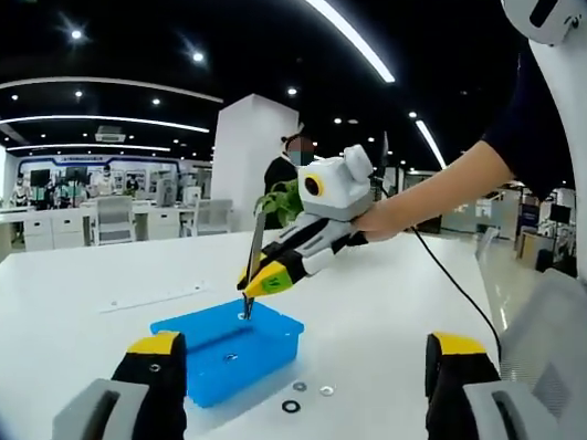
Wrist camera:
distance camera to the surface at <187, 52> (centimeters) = 228.2
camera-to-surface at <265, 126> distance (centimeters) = 340.7
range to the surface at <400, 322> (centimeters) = 36.9
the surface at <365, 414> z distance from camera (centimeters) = 17.0
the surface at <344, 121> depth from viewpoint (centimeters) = 432.1
